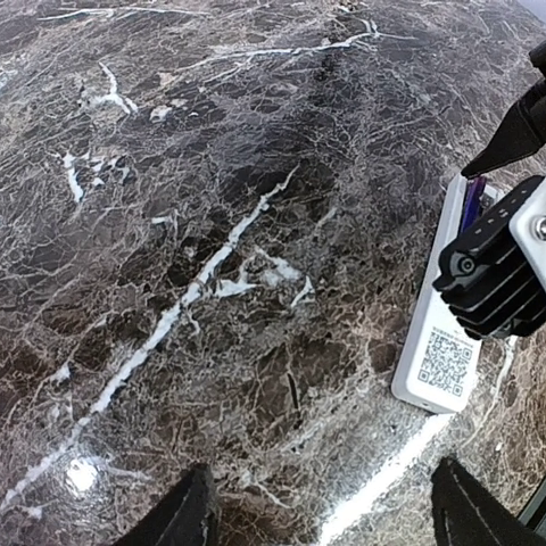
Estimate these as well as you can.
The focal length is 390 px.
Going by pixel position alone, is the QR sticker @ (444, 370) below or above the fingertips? above
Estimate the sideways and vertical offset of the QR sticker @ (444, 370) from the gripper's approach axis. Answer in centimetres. right by 5.8 centimetres, down by 2.6 centimetres
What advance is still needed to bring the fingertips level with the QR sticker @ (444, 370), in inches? 3.2 inches
